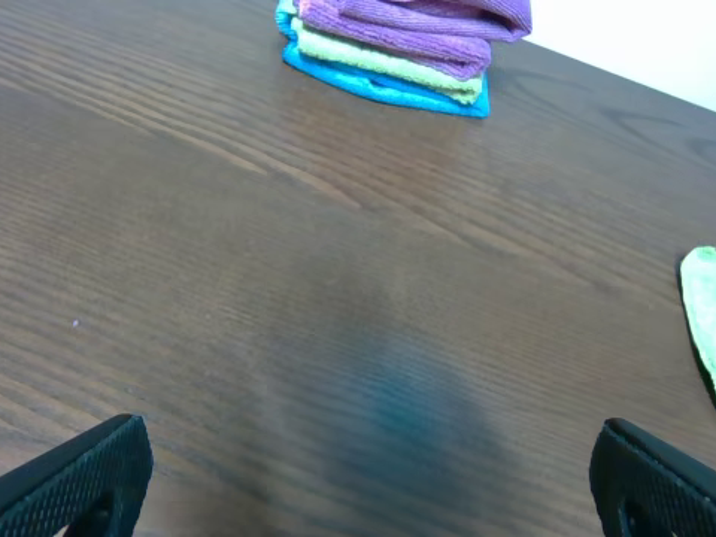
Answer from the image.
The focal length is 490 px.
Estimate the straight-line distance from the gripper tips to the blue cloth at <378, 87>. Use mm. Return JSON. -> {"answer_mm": 334}
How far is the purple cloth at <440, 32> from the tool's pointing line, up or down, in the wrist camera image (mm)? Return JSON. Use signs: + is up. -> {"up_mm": 73}
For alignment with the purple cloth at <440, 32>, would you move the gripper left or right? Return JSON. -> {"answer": "right"}
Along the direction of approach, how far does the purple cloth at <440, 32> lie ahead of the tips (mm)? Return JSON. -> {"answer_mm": 322}
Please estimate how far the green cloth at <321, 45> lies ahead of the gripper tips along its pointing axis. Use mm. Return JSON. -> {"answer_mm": 323}
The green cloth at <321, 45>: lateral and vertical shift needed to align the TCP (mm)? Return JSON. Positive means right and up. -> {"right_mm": -33, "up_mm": 64}
